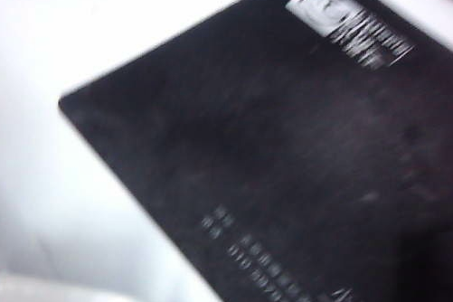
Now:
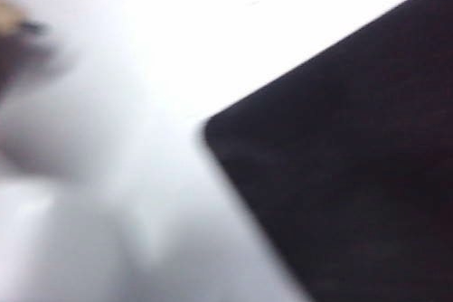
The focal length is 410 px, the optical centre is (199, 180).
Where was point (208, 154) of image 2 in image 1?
[64, 119]
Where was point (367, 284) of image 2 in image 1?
[184, 199]
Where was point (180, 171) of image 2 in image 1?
[41, 133]
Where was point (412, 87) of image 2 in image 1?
[210, 71]
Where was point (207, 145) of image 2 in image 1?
[63, 113]
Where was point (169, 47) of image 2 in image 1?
[24, 36]
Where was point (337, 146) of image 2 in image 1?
[162, 111]
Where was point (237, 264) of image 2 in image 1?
[93, 197]
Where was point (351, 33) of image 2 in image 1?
[169, 33]
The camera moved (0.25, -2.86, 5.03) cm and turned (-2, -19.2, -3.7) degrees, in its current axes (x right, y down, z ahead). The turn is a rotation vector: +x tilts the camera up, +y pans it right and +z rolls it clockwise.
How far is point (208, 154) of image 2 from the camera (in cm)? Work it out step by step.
In image 1: (64, 119)
Lens distortion: small
Without the rotation = (64, 119) rotated by (2, 19.2, 3.7) degrees = (210, 104)
Parallax in y = 104 - 154 = -50 px
Pixels from centre = 104 - 180 = -76 px
Depth = (focal length · move down - pixels from centre · move ahead) / parallax = (410 · (-2.86) - (-76) · 5.03) / (-50) = (-1172.6 - (-382.28)) / (-50) = -790.32 / (-50) = 15.8 cm
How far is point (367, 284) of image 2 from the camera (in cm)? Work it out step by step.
In image 1: (184, 199)
Lens distortion: small
Without the rotation = (184, 199) rotated by (2, 19.2, 3.7) degrees = (324, 189)
Parallax in y = 189 - 284 = -95 px
Pixels from centre = 189 - 180 = 9 px
Depth = (focal length · move down - pixels from centre · move ahead) / parallax = (410 · (-2.86) - 9 · 5.03) / (-95) = (-1172.6 - 45.27) / (-95) = -1217.87 / (-95) = 12.8 cm
